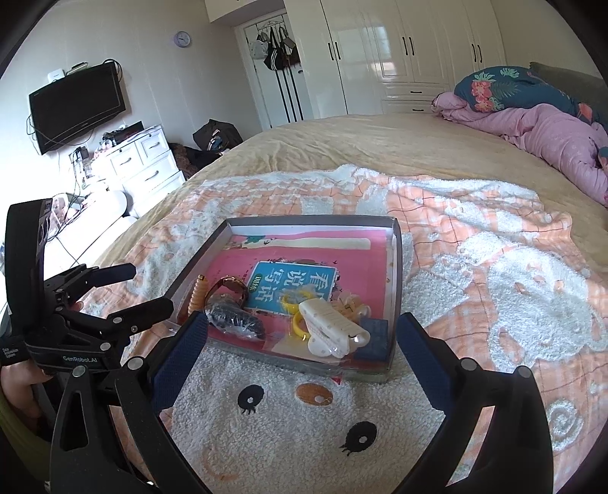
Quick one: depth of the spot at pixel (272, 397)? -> 19.9 cm.
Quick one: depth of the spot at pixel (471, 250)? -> 27.9 cm.
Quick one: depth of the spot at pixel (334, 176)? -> 56.4 cm.
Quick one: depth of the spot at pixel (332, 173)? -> 58.0 cm.
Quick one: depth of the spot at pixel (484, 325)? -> 18.9 cm.
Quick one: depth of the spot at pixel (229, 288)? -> 31.0 cm.
